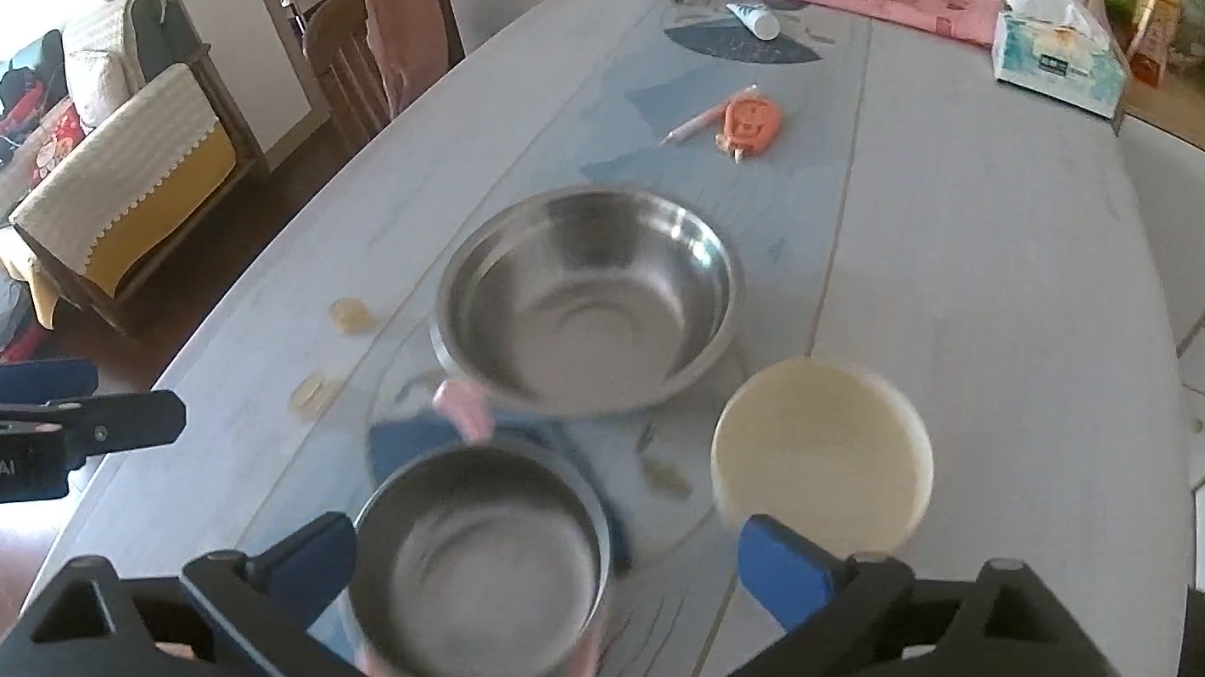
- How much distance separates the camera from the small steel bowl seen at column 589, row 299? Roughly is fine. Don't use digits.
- Forty-five centimetres
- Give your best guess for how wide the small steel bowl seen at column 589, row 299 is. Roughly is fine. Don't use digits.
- Nineteen centimetres
